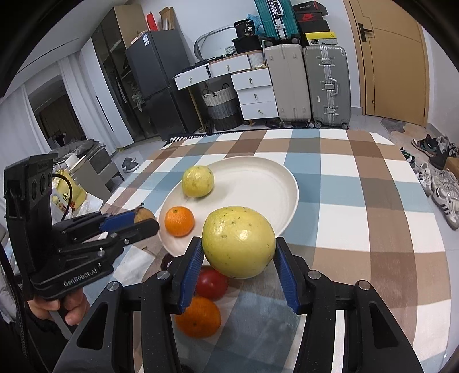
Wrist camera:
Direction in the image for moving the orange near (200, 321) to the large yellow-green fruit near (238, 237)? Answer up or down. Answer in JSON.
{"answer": "up"}

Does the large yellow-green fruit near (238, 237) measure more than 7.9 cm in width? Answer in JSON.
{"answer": false}

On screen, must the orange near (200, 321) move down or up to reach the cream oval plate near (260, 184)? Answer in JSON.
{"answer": "up"}

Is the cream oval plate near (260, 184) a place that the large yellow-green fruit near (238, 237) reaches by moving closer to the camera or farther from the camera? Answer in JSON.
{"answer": "farther"}

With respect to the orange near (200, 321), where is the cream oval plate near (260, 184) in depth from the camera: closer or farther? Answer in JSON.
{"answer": "farther"}

